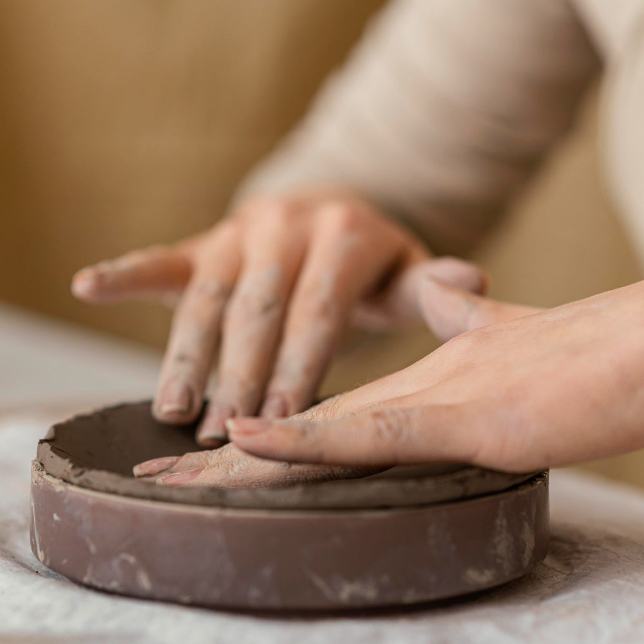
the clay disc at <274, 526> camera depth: 34.3cm.
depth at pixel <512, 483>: 37.2cm.
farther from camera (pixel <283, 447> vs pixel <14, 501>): Pixel <14, 501>.
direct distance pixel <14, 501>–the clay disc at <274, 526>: 19.2cm.
